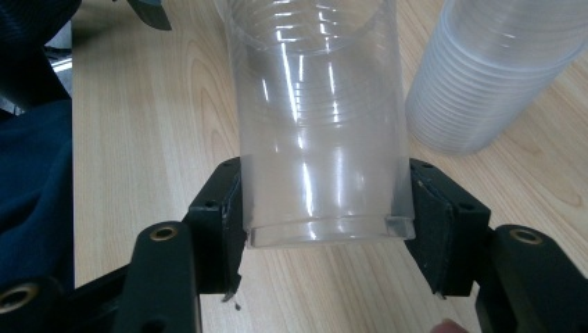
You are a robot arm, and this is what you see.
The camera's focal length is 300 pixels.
Of the two, point (165, 135) and point (323, 203), the one nearest the camera is point (323, 203).
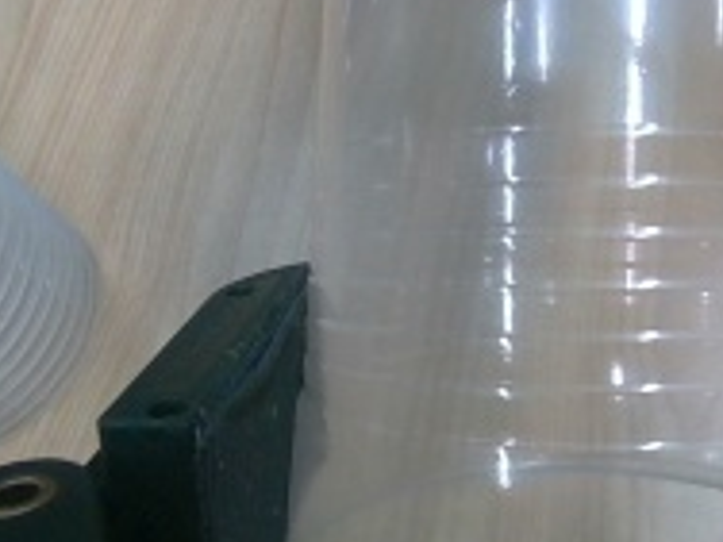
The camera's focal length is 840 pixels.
Of the two, point (201, 78) and point (636, 159), the one nearest the camera is point (636, 159).
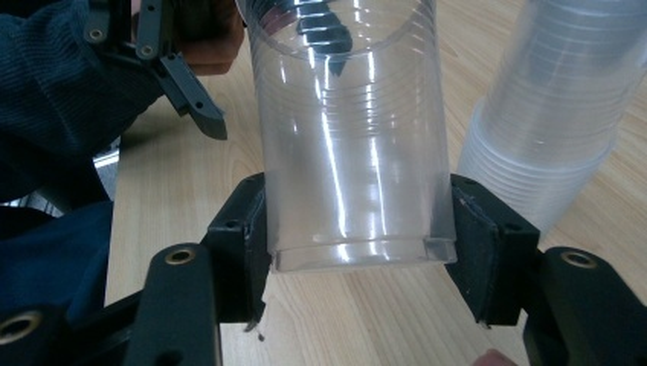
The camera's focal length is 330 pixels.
Of the two, point (136, 249) and the cup at (351, 138), the one nearest the camera is the cup at (351, 138).
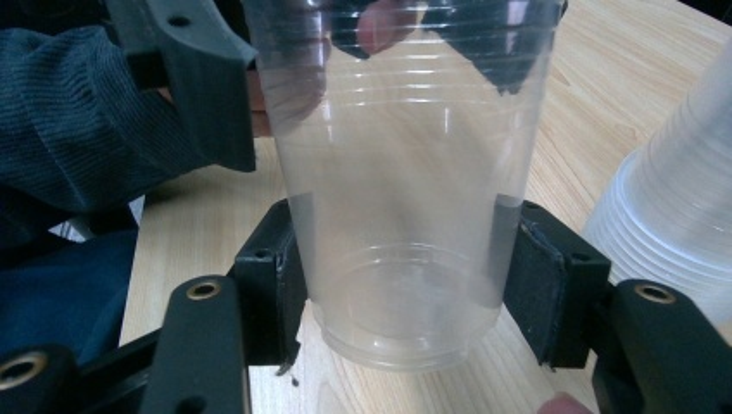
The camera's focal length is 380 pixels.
Of the two, point (246, 211) and point (510, 206), the one nearest the camera is point (510, 206).
